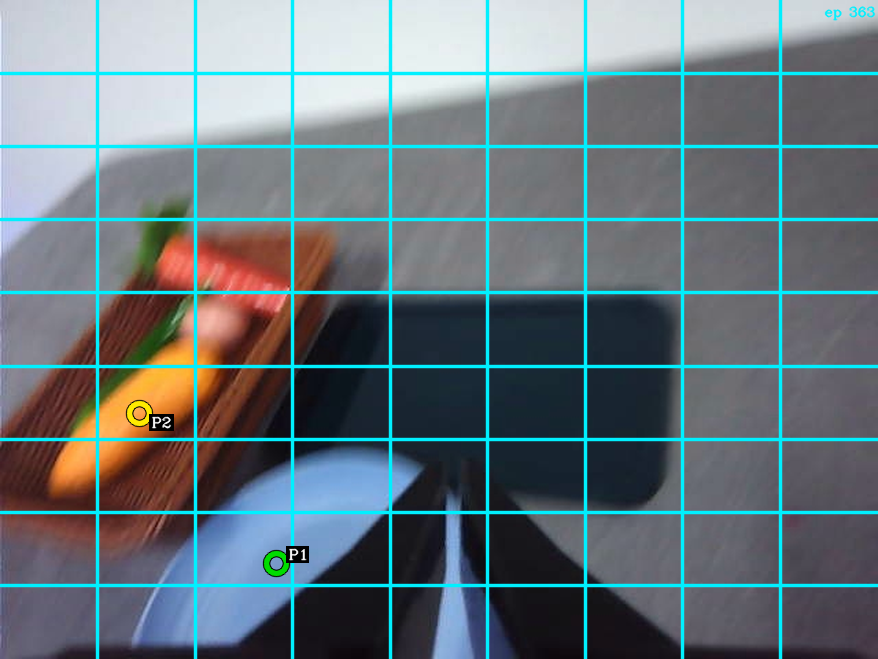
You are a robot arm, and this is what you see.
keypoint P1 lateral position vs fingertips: Left 0.11 m
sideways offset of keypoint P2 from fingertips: Left 0.22 m
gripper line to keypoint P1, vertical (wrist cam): Down 0.20 m
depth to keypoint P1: 0.38 m
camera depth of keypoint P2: 0.44 m
